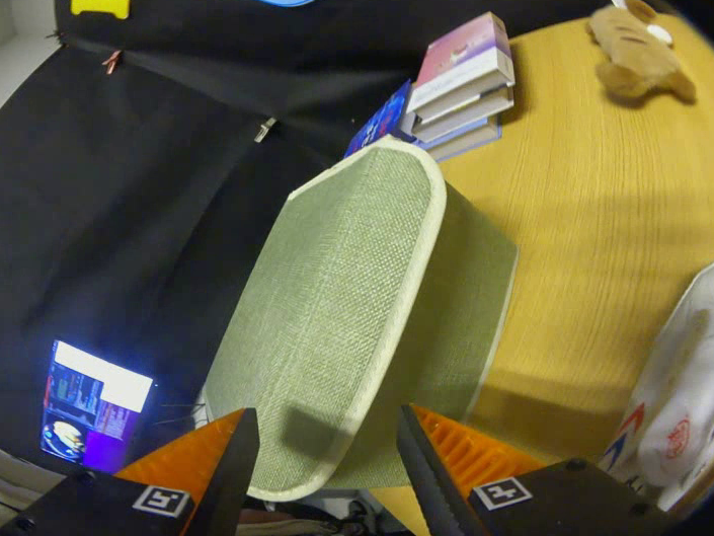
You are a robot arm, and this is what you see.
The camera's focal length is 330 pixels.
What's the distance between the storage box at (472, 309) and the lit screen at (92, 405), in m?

Around 1.065 m

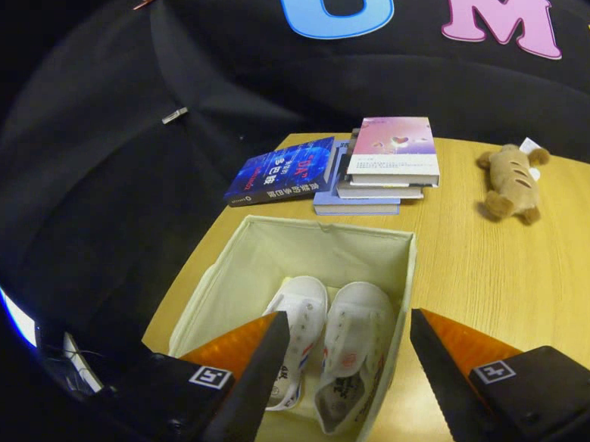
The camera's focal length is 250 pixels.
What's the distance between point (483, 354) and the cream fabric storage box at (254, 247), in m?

Around 0.259 m

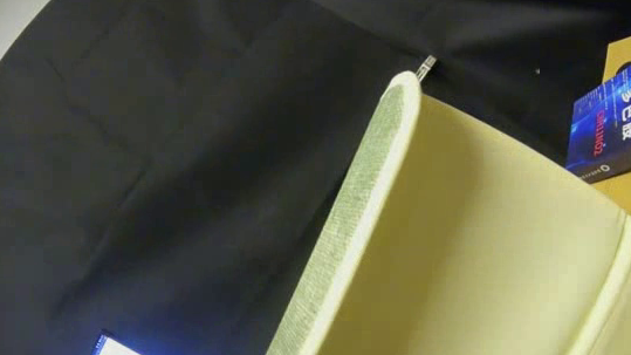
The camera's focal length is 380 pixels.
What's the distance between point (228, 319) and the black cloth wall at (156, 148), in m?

Around 0.511 m

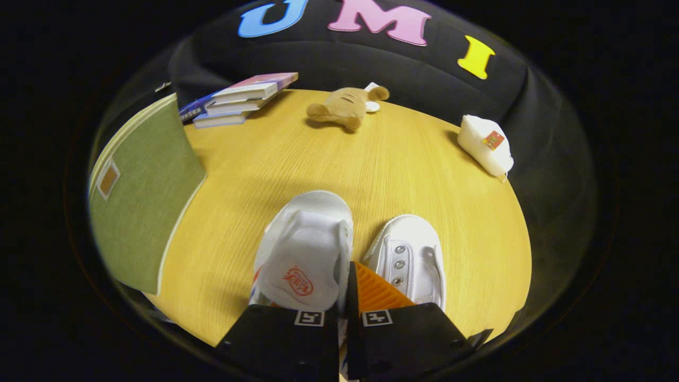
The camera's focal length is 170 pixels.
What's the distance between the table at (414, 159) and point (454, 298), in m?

Around 0.275 m

